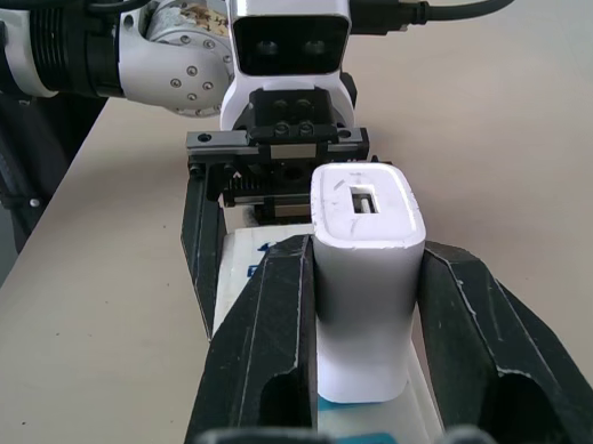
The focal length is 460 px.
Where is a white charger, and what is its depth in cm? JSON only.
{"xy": [365, 212], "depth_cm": 9.6}
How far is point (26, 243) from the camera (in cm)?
23.6
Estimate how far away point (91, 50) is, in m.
0.230
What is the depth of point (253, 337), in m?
0.064
